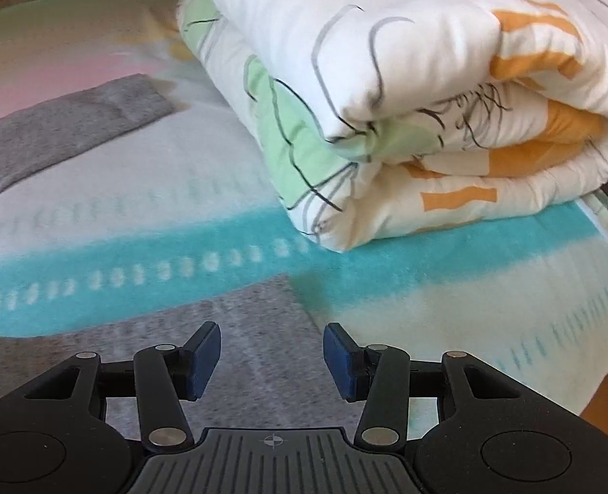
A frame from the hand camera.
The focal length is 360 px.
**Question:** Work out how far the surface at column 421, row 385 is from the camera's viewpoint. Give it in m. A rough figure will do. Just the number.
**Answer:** 0.09

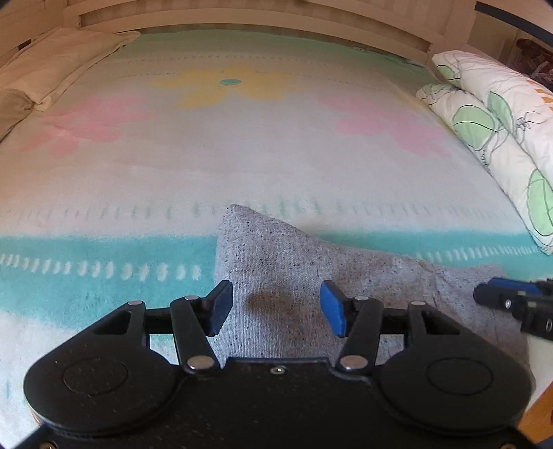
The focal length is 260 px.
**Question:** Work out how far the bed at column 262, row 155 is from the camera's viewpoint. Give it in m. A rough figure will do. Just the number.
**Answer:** 0.37

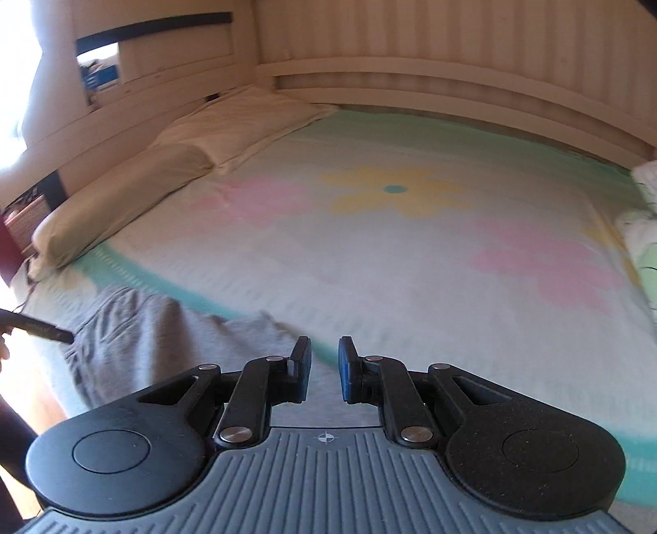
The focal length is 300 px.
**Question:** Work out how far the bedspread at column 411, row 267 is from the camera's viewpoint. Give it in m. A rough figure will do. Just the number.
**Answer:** 0.47

